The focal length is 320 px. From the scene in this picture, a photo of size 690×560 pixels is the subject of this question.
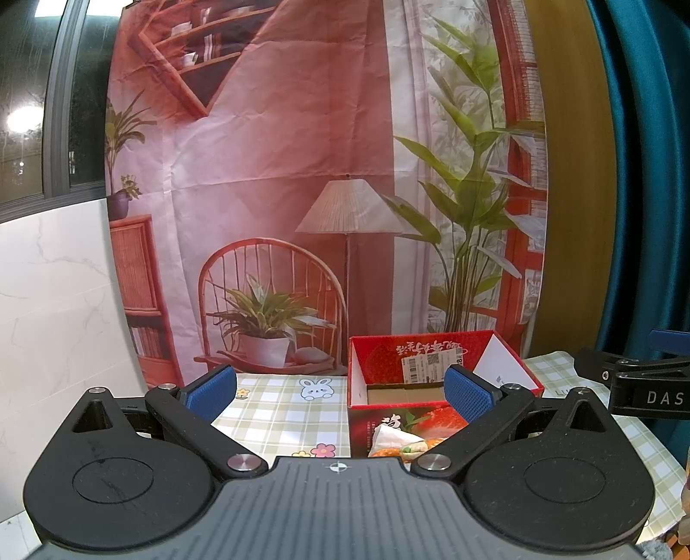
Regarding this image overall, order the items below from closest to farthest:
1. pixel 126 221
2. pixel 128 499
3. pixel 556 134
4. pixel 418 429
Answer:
pixel 128 499
pixel 418 429
pixel 556 134
pixel 126 221

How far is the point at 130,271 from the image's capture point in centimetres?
77.2

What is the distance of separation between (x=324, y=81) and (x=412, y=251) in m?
0.424

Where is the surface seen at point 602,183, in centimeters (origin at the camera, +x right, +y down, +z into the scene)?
(67.9, -27.2, 58.3)

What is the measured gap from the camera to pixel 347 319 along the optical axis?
2.470ft

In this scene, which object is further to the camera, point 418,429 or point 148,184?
point 148,184

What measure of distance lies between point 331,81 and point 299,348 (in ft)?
2.047

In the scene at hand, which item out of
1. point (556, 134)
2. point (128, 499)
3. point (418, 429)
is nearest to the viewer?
point (128, 499)

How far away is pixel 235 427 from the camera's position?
530 mm

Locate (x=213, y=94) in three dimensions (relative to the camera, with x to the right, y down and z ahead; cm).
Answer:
(-28.8, -44.9, 60.2)

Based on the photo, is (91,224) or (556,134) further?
(91,224)

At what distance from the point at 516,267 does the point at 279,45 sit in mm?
748

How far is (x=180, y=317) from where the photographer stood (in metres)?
0.803

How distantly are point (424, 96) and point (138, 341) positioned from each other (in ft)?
3.354

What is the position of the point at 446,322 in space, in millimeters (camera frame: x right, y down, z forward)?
(265, 80, 759)

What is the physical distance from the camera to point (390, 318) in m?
0.754

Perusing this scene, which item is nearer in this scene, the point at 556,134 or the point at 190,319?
the point at 556,134

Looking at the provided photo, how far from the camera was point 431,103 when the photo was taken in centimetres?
57.8

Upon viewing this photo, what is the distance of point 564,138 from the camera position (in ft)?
1.865

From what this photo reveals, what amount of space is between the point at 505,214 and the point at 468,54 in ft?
1.247

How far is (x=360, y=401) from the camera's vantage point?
510mm

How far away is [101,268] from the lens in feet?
2.920

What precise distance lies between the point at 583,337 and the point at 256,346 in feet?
2.994
